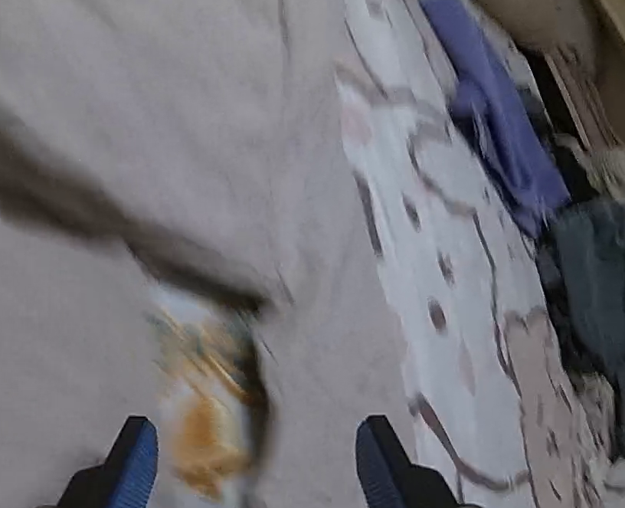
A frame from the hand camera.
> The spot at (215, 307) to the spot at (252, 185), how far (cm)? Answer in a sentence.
They're about 7.0 centimeters apart.
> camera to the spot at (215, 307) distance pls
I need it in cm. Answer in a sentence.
That's 19.4 centimeters.
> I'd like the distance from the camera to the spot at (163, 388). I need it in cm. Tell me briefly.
Approximately 16.4 centimeters.
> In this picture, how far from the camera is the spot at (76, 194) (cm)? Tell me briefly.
14.8 centimeters or so.
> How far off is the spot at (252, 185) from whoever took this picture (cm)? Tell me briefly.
23.4 centimeters from the camera.
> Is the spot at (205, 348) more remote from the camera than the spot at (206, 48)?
No
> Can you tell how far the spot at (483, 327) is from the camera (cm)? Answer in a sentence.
It's 41.7 centimeters away.
